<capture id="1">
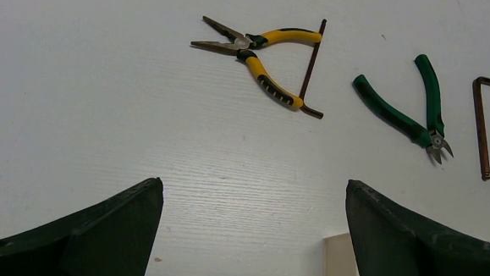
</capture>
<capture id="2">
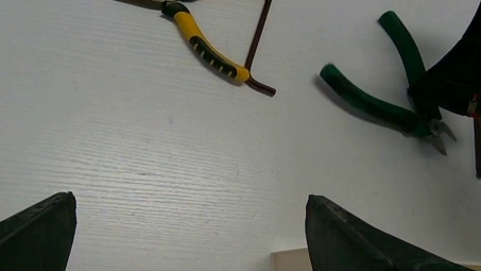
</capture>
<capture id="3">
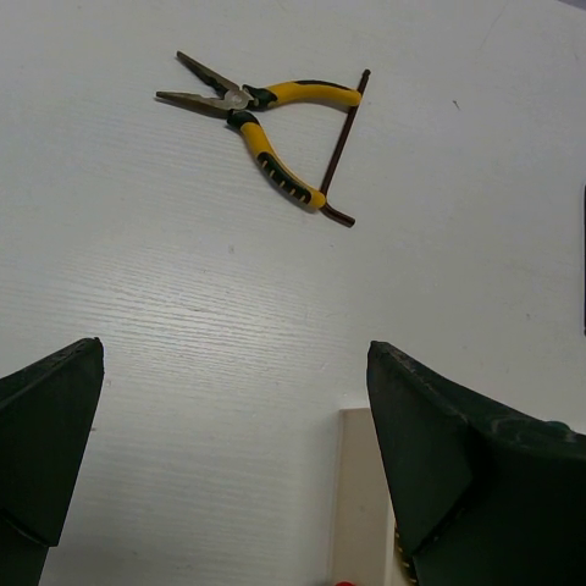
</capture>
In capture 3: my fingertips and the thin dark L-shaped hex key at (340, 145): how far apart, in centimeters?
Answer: 29.0 centimetres
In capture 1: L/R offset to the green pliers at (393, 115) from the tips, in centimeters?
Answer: right 16.5 centimetres
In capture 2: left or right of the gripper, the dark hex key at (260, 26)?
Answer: right
